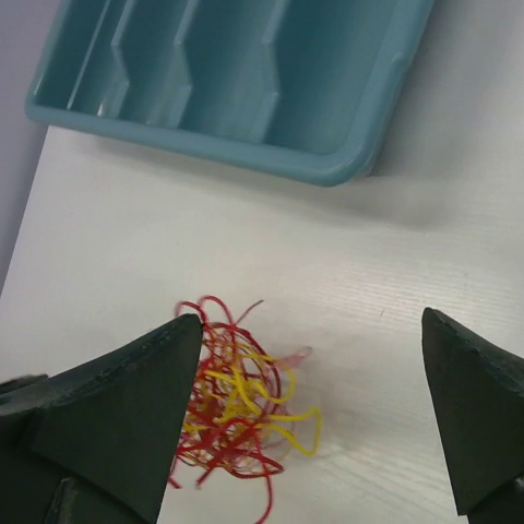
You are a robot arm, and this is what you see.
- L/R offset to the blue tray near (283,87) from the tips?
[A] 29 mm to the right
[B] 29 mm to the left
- B
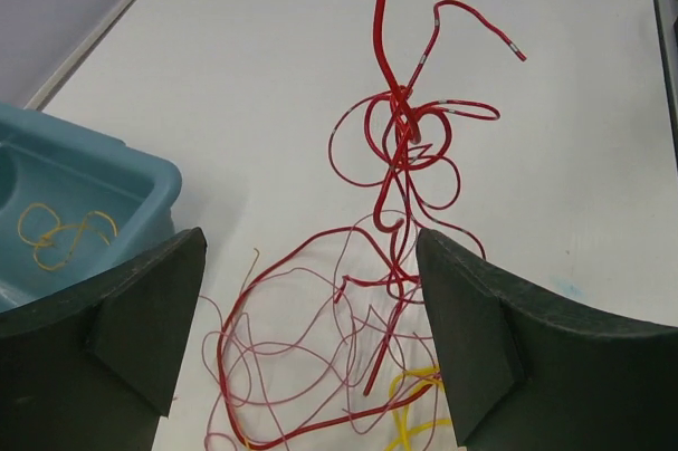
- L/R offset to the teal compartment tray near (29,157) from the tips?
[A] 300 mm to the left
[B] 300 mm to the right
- A
